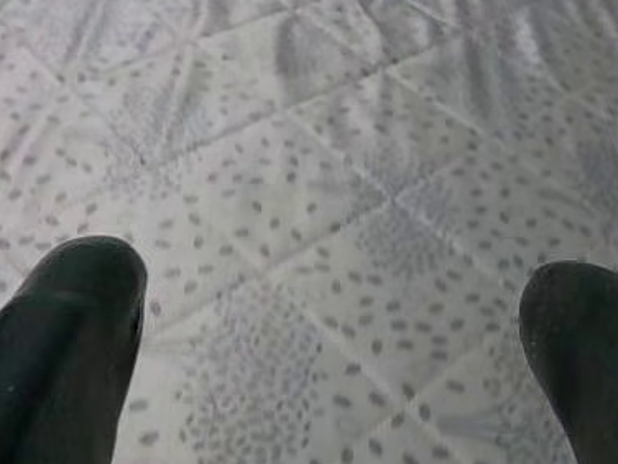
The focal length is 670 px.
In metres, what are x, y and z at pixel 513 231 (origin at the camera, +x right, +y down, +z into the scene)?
(0.122, 0.000, 0.401)

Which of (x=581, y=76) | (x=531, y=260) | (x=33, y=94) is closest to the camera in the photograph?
(x=531, y=260)

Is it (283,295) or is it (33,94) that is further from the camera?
(33,94)

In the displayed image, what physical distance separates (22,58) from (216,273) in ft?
0.741

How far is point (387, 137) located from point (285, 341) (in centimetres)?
17.6

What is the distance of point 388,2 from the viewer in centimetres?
56.2

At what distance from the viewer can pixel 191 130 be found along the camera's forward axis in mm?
422

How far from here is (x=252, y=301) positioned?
1.123 feet

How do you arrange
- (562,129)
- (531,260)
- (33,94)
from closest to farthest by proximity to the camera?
(531,260) → (33,94) → (562,129)

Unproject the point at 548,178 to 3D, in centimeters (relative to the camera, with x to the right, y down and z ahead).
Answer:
(15.6, -3.4, 43.9)

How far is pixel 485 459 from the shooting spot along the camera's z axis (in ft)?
0.991

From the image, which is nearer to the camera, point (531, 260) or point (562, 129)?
point (531, 260)

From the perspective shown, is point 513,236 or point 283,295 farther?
point 513,236

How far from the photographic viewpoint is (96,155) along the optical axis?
0.398 m

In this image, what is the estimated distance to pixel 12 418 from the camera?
0.061m

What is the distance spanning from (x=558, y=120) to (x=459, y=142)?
8.8 centimetres

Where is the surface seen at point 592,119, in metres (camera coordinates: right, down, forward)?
(0.207, -0.082, 0.492)

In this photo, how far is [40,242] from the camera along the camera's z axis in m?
0.350

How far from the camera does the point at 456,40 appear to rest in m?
0.538

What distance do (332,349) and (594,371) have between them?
25.0cm

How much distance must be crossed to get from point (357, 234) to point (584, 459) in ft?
0.969

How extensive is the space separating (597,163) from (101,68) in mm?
344

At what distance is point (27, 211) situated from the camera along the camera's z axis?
363 mm
